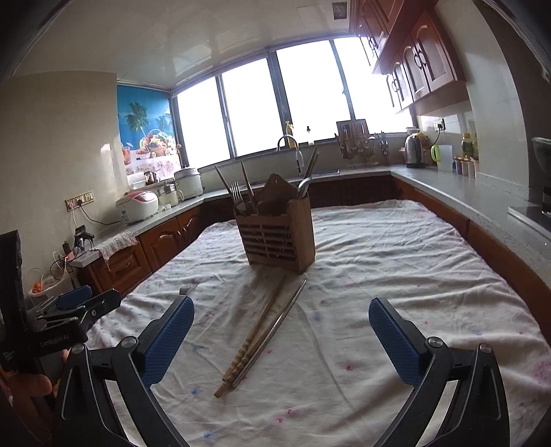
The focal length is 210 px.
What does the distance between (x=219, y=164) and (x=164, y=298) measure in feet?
6.831

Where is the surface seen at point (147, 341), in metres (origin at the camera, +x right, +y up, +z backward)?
(-0.051, -0.041, -0.063)

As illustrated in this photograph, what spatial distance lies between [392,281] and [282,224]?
0.703 feet

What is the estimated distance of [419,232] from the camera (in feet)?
1.415

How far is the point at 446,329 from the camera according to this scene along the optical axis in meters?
0.180

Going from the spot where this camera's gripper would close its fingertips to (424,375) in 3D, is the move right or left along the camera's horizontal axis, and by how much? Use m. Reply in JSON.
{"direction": "right", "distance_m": 0.051}

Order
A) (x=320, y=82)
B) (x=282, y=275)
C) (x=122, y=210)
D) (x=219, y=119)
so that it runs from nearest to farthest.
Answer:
1. (x=282, y=275)
2. (x=122, y=210)
3. (x=320, y=82)
4. (x=219, y=119)

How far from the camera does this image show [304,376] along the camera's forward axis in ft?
0.622

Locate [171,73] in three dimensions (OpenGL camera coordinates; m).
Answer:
(-1.219, 1.831, -1.611)

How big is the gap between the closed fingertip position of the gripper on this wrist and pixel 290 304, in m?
0.200

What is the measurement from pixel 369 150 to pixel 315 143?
1.788 ft

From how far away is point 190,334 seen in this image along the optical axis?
0.279 metres

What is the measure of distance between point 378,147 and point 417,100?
587 mm

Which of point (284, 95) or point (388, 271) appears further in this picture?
point (284, 95)

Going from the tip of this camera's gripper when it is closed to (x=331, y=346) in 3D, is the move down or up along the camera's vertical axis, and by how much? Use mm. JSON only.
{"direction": "down", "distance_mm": 95}

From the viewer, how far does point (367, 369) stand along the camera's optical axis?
177 millimetres

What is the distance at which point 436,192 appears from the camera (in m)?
0.570

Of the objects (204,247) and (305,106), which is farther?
(305,106)

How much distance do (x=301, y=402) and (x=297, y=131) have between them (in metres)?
2.103

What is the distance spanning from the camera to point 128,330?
11.32 inches

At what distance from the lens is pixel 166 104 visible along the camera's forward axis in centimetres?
197.9

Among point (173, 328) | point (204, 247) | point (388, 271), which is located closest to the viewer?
point (173, 328)

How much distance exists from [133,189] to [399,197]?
6.727ft

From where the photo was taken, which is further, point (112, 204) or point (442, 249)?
point (112, 204)

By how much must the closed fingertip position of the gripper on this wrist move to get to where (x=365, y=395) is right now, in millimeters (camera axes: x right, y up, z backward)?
(81, -115, -18)

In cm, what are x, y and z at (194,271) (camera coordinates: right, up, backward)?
(-21.1, -8.8, -48.9)

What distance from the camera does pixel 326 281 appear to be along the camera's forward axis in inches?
14.03
